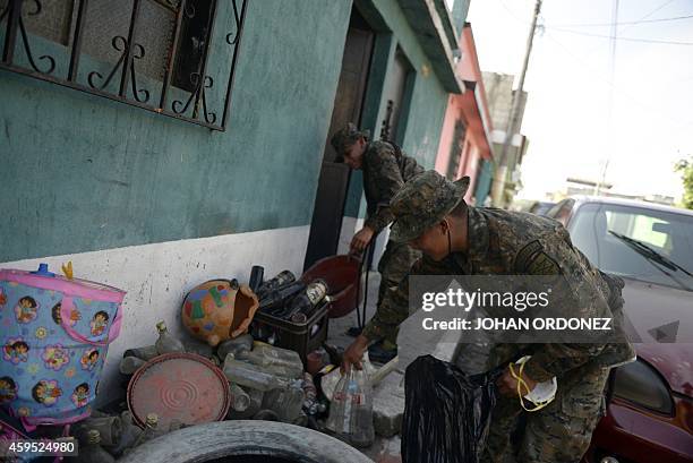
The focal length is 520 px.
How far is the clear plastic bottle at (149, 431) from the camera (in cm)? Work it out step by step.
Endpoints: (134, 446), (163, 432)
Actual size: about 13.4 cm
Size in pixels = sqrt((163 - 134)^2 + (446 - 432)^2) = 32 px
Distance from the camera = focal length * actual size / size in pixels = 520 * 13.4 / 32 = 217.8 cm
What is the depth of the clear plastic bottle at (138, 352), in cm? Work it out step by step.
Endpoints: (122, 357), (157, 350)
Actual size: about 18.4 cm
Size in pixels = sqrt((157 - 122)^2 + (357 - 350)^2) = 36 px
Distance from the camera = focal length * actual size / size in pixels = 520 * 18.4 / 36 = 265.8 cm
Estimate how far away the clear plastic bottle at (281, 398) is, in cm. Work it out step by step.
Endpoints: (292, 380), (292, 423)
Actual size: about 23.1 cm
Size in pixels = 423 - 380 = 43 px
Distance from the camera = focal length * actual size / size in pixels = 520 * 23.1 / 43 = 279.3 cm
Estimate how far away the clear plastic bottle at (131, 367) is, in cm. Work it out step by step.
Endpoints: (120, 362), (145, 362)
Actual size: about 13.0 cm
Size in pixels = 145 - 120 = 25 px
Distance from the camera = focal length * actual size / size in pixels = 520 * 13.0 / 25 = 270.4 cm
